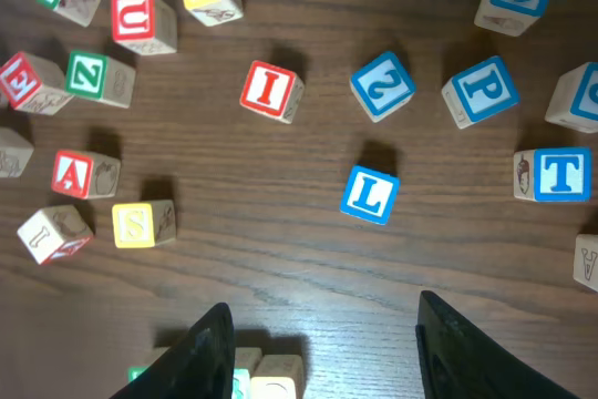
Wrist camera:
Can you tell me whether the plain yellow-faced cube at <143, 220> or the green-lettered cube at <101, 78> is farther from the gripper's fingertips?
The green-lettered cube.
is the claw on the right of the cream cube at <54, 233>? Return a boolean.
True
